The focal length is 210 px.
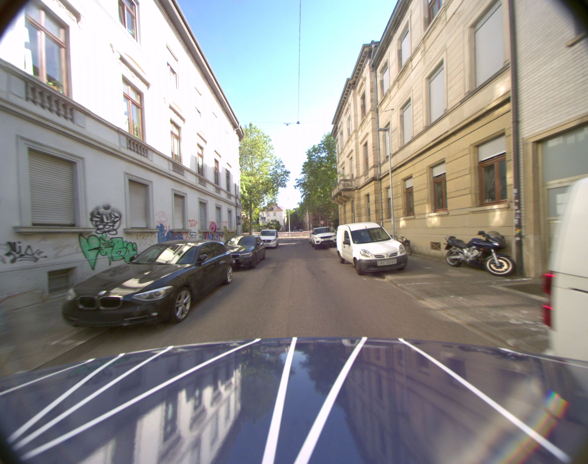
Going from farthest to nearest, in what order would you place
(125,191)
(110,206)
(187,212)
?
(187,212)
(125,191)
(110,206)

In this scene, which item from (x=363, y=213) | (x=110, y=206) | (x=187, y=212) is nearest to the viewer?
(x=110, y=206)

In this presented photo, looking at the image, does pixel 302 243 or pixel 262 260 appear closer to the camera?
pixel 262 260

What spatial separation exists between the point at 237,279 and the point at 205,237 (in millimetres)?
7144

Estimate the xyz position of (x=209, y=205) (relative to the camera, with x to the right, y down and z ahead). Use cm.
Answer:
(-601, -200, 1452)

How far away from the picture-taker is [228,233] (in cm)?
1827

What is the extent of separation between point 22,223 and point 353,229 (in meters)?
9.06

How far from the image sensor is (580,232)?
1282 millimetres

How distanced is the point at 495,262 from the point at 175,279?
780cm

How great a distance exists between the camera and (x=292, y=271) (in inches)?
333

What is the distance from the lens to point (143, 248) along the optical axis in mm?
8193

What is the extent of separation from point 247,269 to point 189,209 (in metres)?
5.92

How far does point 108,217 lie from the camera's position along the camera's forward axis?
668 cm

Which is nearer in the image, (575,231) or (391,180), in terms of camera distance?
(575,231)

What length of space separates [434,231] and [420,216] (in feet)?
3.89

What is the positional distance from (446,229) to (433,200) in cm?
156

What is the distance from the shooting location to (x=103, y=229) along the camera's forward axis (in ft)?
21.2

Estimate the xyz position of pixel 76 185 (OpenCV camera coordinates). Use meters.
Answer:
(-6.08, -1.35, 5.74)

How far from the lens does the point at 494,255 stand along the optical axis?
5683mm

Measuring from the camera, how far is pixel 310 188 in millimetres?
33737

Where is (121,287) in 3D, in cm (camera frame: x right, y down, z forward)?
(-294, 90, 350)

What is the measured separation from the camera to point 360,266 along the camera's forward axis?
6.70 m

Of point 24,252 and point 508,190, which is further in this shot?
point 508,190
